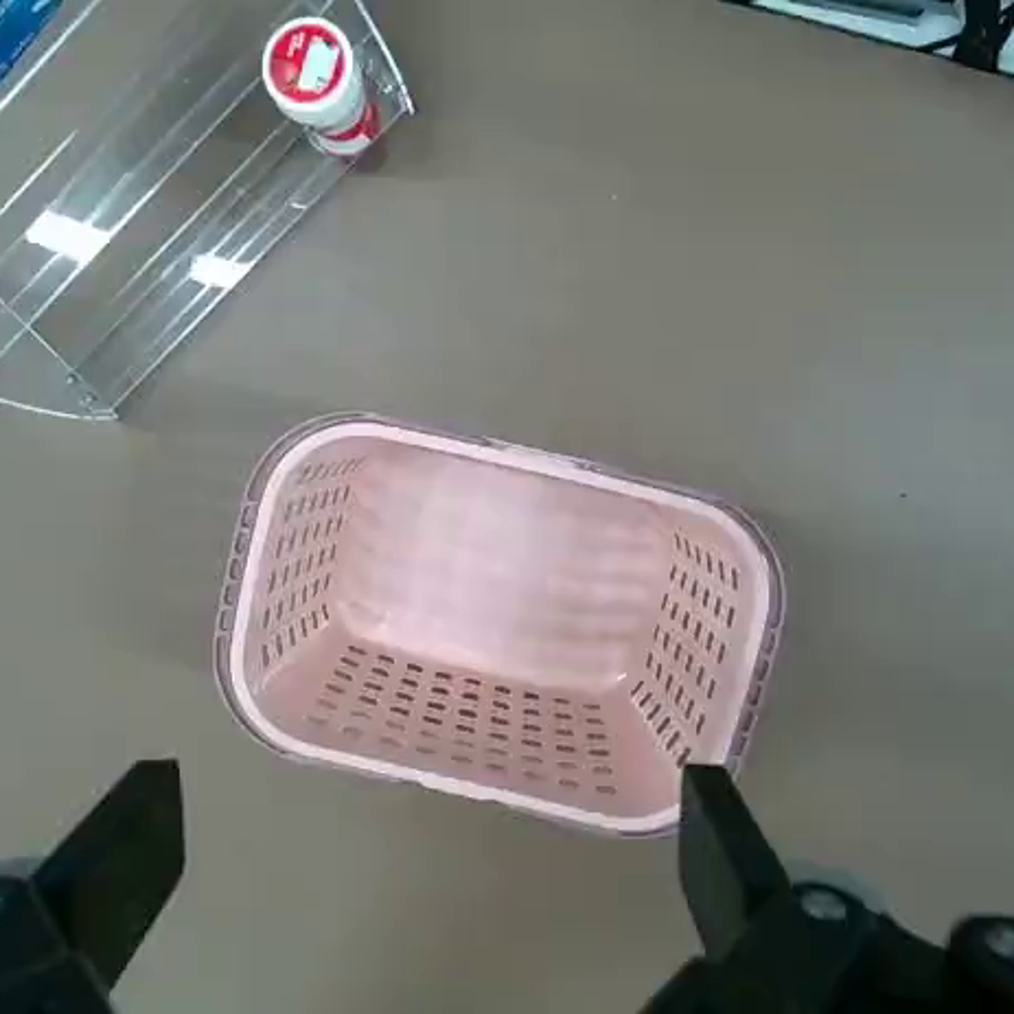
Estimate the actual length of the pink basket.
A: 0.46 m B: 0.30 m
Answer: B
Planning a pinch grasp on the pink basket: how wide is it?
A: 0.07 m B: 0.12 m C: 0.20 m
Answer: C
